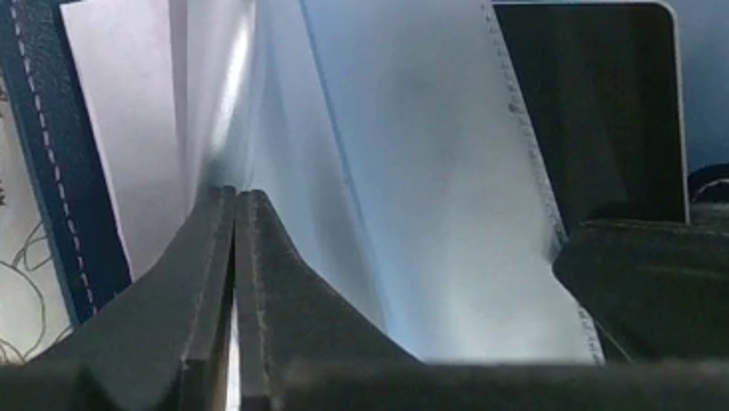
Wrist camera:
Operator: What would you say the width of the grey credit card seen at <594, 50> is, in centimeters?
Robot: 2 cm
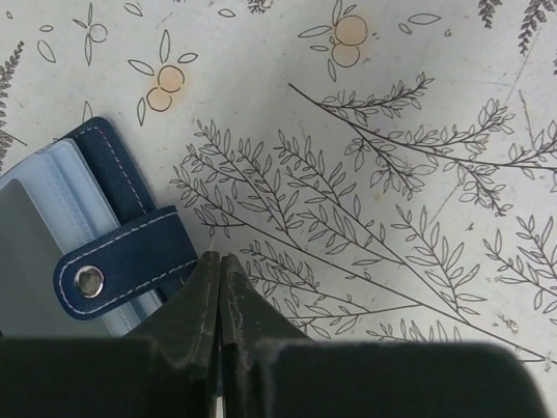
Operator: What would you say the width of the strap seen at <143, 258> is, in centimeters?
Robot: 2 cm
